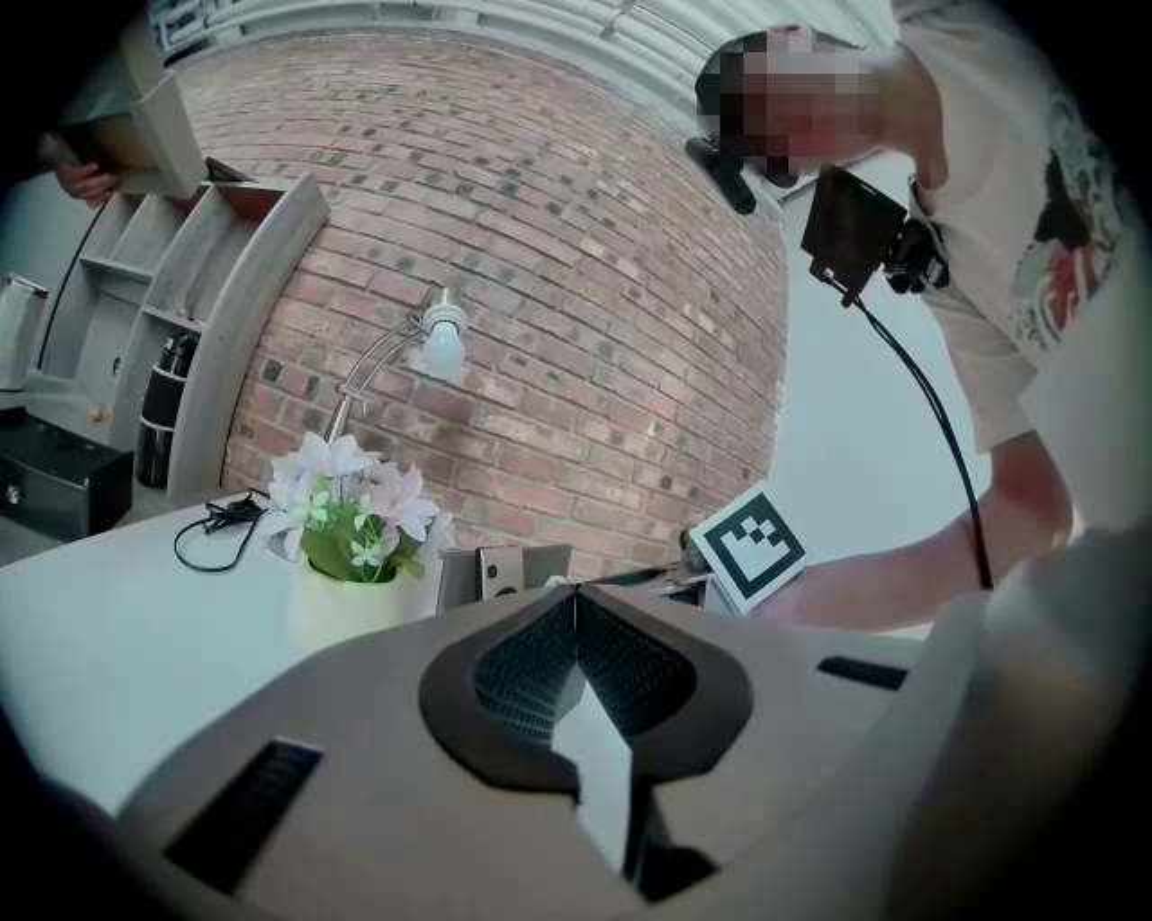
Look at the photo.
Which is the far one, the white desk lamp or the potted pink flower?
the white desk lamp
